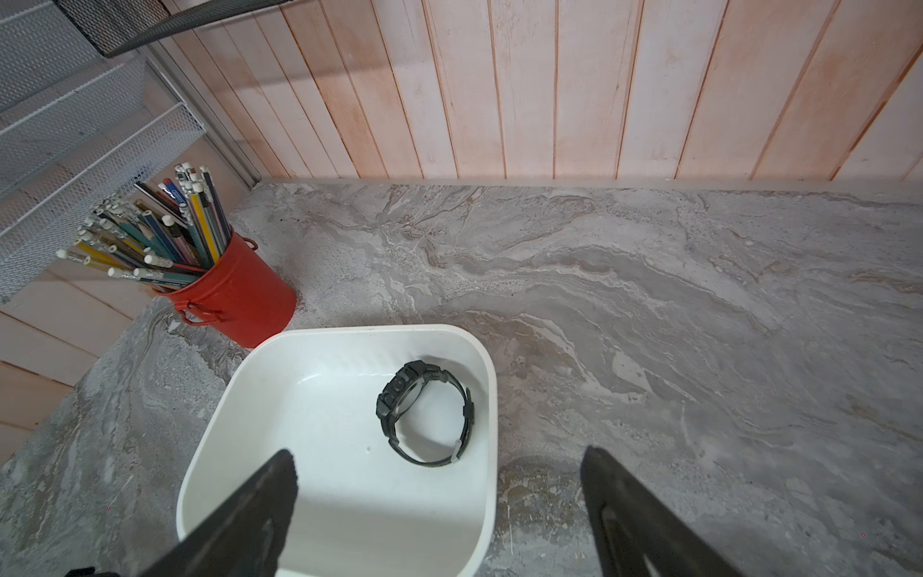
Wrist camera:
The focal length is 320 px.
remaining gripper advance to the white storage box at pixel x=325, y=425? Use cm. 16.6 centimeters
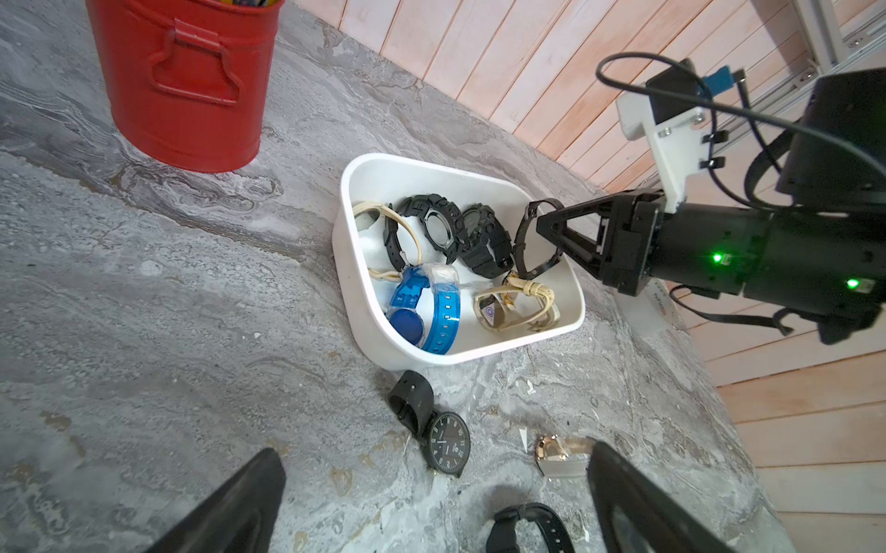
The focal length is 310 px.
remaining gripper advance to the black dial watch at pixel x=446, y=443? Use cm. 9.3 centimeters
